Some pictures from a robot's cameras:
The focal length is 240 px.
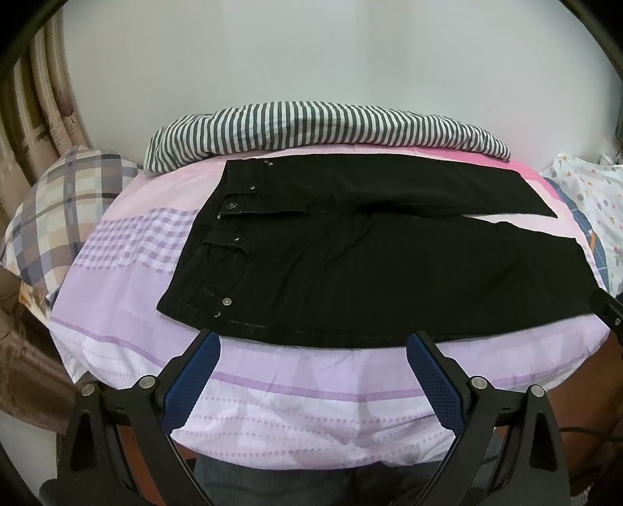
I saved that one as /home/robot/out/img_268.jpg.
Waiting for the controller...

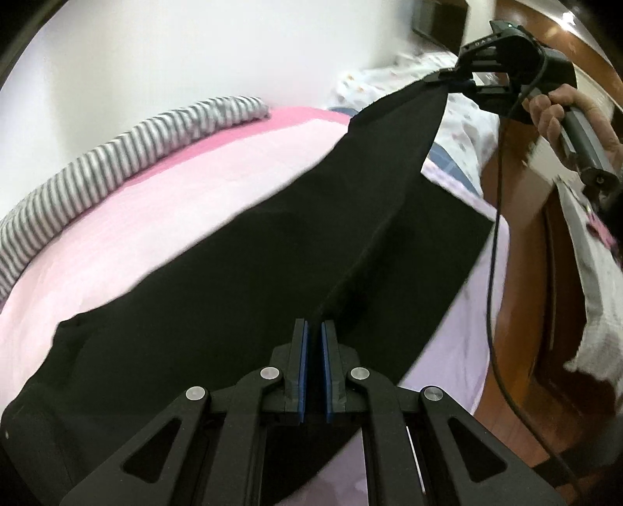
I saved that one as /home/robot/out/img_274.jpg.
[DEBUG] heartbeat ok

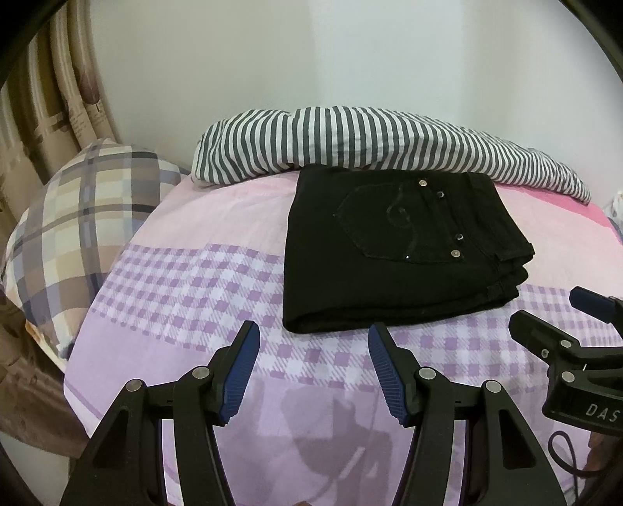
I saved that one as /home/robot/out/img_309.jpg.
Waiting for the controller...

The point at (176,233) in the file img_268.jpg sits 32.9 cm from the camera.
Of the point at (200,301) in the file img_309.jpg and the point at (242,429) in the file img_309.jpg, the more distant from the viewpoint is the point at (200,301) in the file img_309.jpg.
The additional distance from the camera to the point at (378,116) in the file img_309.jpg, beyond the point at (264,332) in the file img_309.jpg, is 12.8 cm.
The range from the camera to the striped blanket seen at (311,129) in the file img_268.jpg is 44.8 cm.
